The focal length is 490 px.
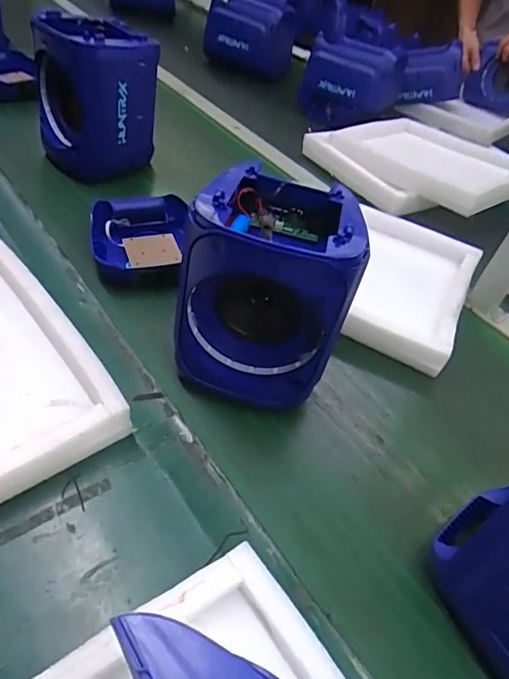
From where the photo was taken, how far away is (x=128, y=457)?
1.579 feet

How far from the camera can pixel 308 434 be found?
0.562 meters

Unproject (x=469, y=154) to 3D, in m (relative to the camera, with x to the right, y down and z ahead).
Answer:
(0.517, -0.444, 1.168)

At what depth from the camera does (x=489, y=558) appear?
1.234ft

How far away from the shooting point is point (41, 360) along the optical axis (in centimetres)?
52.1

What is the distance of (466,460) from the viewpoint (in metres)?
0.620

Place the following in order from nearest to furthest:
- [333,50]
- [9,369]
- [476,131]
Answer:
1. [9,369]
2. [333,50]
3. [476,131]

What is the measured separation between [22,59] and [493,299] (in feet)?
3.566

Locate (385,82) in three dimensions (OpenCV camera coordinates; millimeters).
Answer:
(328, -641, 1211)

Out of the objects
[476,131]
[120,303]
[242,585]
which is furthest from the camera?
[476,131]

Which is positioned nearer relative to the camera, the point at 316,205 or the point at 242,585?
the point at 242,585

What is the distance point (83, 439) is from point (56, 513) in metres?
0.067

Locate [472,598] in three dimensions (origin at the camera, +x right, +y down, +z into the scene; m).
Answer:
(0.179, 0.213, 0.399)

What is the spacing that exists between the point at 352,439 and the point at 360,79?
3.350ft

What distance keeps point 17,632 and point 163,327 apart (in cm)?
36.0

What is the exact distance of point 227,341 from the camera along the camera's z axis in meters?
0.540

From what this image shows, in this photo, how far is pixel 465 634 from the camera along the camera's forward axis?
42.9 centimetres

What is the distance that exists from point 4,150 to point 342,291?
82.6 cm

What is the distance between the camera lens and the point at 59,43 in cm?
71.2

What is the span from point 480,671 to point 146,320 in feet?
1.675

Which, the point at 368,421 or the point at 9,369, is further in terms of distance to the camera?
the point at 368,421

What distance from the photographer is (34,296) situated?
0.553 m

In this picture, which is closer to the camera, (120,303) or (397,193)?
(120,303)
